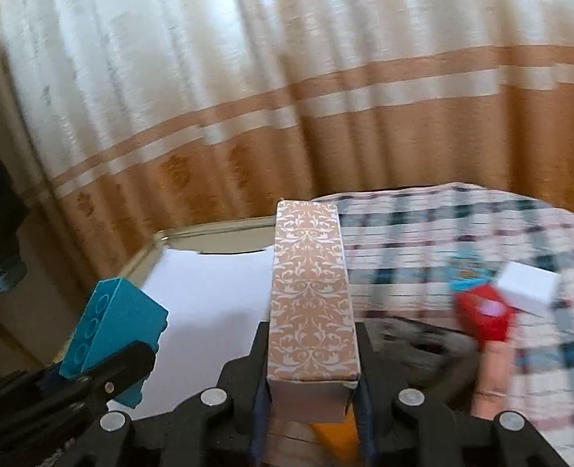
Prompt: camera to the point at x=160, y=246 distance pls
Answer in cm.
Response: 42.8 cm

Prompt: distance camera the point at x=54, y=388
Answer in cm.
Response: 13.9 cm

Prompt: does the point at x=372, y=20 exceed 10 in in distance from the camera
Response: yes

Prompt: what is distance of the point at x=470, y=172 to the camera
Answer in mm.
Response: 433 mm

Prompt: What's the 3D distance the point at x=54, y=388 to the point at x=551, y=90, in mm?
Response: 605 mm

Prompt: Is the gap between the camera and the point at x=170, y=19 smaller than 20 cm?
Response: no

